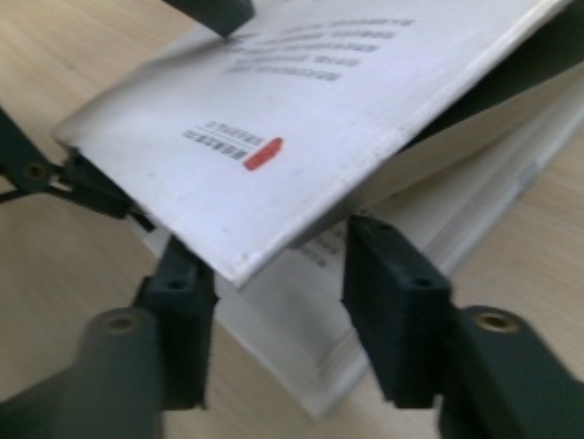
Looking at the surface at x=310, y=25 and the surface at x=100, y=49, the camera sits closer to the surface at x=310, y=25.
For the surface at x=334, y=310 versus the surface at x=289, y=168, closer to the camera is the surface at x=289, y=168.
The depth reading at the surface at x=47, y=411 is 0.055 meters.
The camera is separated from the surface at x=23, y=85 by 0.248 meters.
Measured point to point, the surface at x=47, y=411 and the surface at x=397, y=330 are 0.055 meters apart.
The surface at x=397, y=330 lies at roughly 0.076 meters from the camera.
